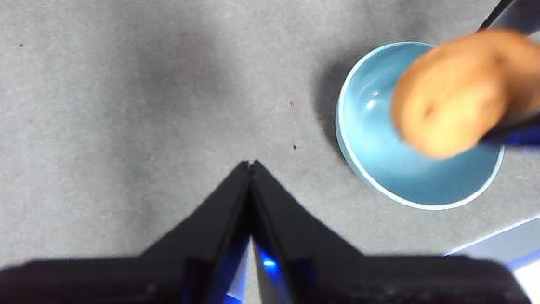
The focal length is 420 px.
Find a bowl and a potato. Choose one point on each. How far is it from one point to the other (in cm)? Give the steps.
Bowl: pixel (373, 146), depth ≈ 34.3 cm
Potato: pixel (466, 103), depth ≈ 20.7 cm
Offset across the image ≈ 4.0 cm
Depth offset = 34.3 - 20.7 = 13.6 cm
Distance = √(offset across the image² + depth offset²) = √(4.0² + 13.6²) = 14.2 cm
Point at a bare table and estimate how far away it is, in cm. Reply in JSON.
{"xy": [132, 33], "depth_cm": 35.0}
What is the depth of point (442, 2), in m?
0.39
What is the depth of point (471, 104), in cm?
20.7
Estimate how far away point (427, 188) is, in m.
0.31
